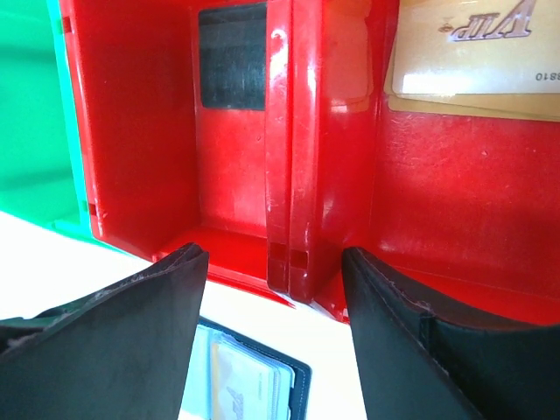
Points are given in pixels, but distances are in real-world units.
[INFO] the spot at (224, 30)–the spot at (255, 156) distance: 74 millimeters
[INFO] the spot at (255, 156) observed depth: 209 millimeters
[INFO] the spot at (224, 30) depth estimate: 196 millimeters
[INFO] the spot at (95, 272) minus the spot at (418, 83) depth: 184 millimeters
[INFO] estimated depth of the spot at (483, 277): 166 millimeters
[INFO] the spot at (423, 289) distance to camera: 92 millimeters
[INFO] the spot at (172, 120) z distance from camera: 209 millimeters
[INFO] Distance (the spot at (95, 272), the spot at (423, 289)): 336 millimeters
